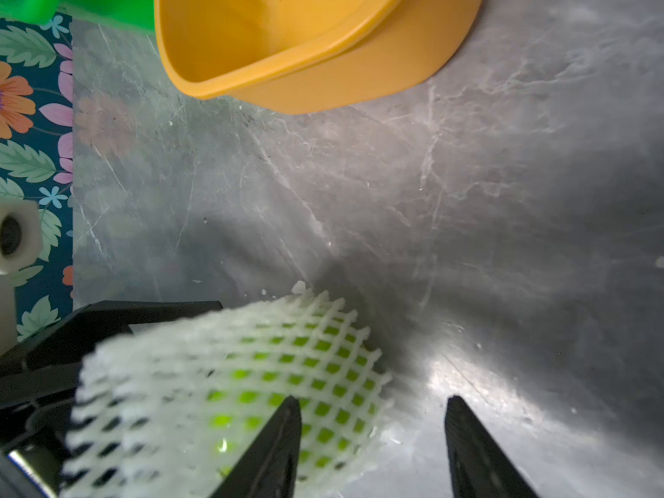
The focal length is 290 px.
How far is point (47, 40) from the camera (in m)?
0.447
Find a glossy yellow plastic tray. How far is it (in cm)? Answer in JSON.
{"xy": [298, 55], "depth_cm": 10.1}
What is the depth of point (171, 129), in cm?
27.7
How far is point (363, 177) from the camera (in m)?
0.163
